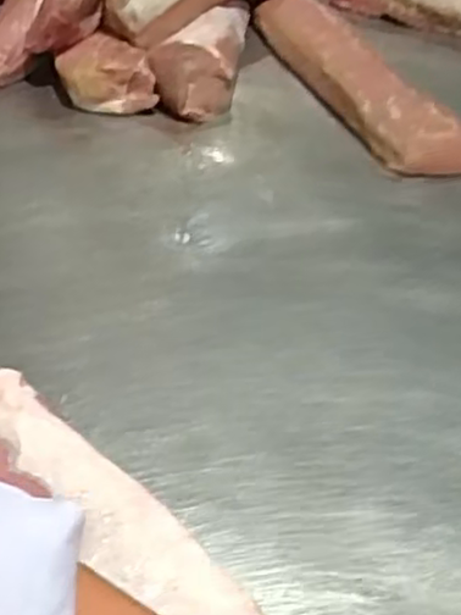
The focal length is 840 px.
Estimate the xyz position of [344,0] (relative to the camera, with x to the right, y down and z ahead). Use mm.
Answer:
(185, -499, 1363)

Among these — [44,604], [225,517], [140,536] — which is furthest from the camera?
[225,517]

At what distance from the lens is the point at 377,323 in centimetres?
81.5

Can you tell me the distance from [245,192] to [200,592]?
53.1cm

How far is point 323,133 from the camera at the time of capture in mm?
1075

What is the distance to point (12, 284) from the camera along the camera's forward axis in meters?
0.818

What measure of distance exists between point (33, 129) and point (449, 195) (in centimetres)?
50.8

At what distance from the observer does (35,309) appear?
31.22 inches

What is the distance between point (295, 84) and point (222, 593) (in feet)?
2.530

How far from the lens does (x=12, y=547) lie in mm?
328

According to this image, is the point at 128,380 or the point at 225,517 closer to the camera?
the point at 225,517

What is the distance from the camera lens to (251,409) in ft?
2.369

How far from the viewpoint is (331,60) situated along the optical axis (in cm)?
114.4

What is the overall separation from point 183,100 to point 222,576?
0.672 metres

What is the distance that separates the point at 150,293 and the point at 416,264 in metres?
0.283

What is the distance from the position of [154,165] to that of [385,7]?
57.0 centimetres

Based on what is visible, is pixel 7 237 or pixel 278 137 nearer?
pixel 7 237

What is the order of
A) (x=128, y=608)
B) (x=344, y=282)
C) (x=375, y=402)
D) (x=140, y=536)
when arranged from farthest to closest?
1. (x=344, y=282)
2. (x=375, y=402)
3. (x=140, y=536)
4. (x=128, y=608)

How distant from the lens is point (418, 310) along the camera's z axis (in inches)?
32.93

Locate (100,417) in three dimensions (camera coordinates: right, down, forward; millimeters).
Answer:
(-108, 92, 703)

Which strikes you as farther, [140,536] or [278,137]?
[278,137]

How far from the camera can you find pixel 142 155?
3.321 ft

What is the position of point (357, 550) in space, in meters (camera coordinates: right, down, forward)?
(0.094, 0.179, 0.624)
